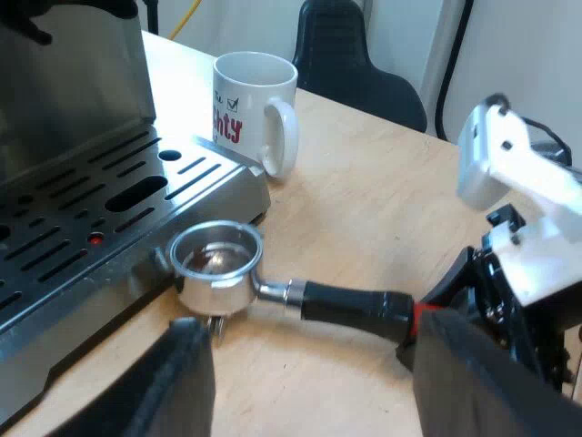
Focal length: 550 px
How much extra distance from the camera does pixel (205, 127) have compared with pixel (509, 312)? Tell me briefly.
Looks like 31.8 cm.

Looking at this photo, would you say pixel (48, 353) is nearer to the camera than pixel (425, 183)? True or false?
true

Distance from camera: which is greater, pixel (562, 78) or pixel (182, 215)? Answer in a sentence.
It would be pixel (562, 78).

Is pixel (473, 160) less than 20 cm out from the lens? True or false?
false

